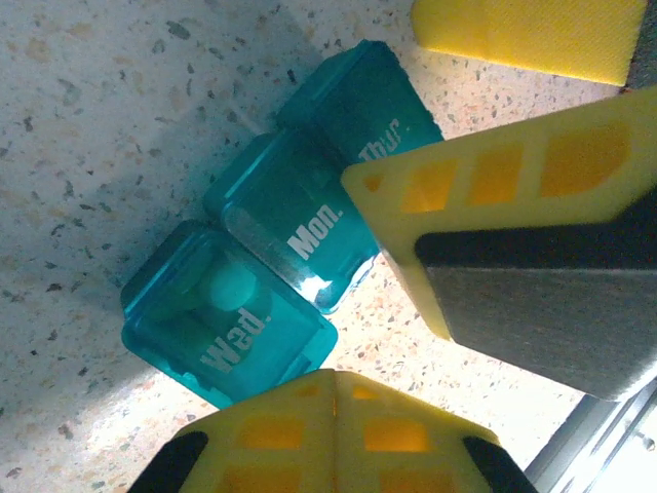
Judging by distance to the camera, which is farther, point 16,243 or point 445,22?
point 445,22

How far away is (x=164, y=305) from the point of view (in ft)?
0.255

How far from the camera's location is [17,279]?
8.3 cm

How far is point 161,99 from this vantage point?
0.091 m

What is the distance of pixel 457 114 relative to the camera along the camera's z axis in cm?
14.1

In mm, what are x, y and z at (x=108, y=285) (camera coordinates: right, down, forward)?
(-51, 9, 93)

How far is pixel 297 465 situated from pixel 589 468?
311 mm

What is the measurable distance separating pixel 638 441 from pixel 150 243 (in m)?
0.392

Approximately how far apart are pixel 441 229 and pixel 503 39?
0.085m

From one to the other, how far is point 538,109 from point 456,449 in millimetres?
153

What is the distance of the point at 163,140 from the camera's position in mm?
93

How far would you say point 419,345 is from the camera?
6.11 inches

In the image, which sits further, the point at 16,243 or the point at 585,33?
the point at 585,33

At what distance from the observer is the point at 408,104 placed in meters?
0.099

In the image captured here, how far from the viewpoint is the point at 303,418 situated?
69 mm

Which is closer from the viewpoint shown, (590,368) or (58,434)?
(590,368)

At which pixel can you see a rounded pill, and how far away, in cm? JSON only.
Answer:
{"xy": [227, 286], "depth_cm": 8.3}

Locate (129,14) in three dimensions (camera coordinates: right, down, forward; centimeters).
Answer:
(-4.2, -4.9, 8.5)
